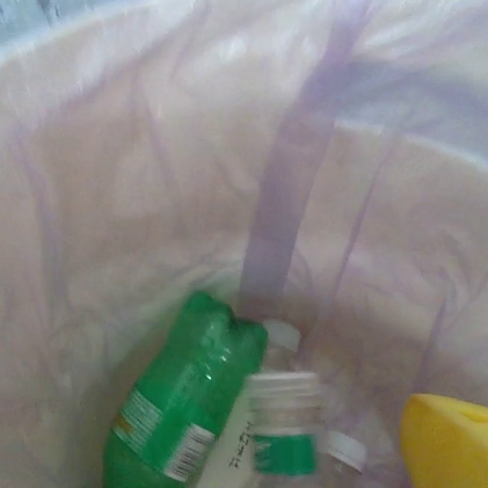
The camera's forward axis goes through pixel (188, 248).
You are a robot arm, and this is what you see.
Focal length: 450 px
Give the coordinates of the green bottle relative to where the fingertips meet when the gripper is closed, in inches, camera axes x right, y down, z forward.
(-0.3, 2.3, 6.3)

